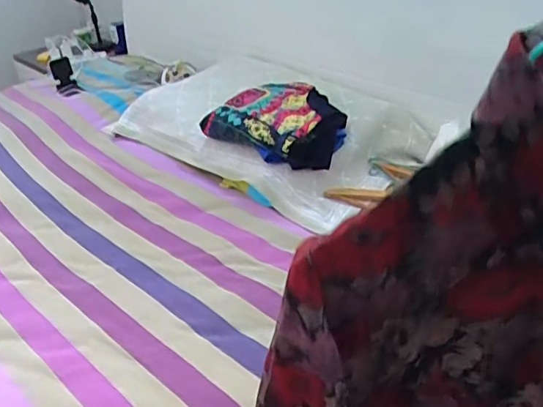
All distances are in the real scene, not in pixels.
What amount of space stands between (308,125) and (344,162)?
0.129m

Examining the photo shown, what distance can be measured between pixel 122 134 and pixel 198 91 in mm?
236

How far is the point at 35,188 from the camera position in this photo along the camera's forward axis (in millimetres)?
1205

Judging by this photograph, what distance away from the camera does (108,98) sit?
158.8 centimetres

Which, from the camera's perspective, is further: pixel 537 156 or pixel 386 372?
pixel 386 372

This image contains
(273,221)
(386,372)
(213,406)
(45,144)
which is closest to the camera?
(386,372)

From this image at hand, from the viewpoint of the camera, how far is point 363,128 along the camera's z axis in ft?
3.849

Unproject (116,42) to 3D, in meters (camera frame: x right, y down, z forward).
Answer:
(-0.714, -0.743, 2.375)

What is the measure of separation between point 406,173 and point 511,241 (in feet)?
2.584

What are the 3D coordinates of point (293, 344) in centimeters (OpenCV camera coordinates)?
(1.4, 8.9, 32.3)

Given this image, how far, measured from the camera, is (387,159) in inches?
45.30

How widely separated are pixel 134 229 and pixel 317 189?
37.8 cm

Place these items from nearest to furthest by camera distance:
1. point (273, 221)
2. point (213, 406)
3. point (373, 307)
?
1. point (373, 307)
2. point (213, 406)
3. point (273, 221)

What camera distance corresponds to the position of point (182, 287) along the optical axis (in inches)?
33.59

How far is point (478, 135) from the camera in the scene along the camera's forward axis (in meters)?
0.287

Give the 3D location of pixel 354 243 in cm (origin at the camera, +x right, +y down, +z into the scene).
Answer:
(4.9, 2.4, 30.4)

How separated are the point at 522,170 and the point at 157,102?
120.5 cm

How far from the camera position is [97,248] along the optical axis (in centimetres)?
97.9

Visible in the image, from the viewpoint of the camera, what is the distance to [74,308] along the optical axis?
2.713 feet

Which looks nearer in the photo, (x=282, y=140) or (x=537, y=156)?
(x=537, y=156)

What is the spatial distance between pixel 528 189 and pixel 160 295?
25.45 inches

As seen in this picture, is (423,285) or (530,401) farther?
(530,401)

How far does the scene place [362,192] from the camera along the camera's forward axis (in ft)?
3.313
